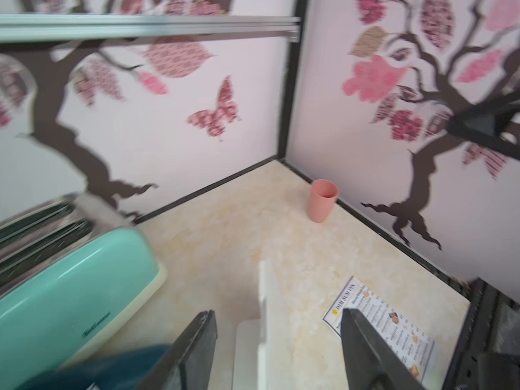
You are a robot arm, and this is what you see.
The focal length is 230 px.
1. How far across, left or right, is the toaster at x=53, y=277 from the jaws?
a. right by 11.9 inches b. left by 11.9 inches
b.
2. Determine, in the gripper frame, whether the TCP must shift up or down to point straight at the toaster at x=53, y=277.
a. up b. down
b.
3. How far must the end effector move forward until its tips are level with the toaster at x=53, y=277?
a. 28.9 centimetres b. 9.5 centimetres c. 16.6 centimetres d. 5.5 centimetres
c.
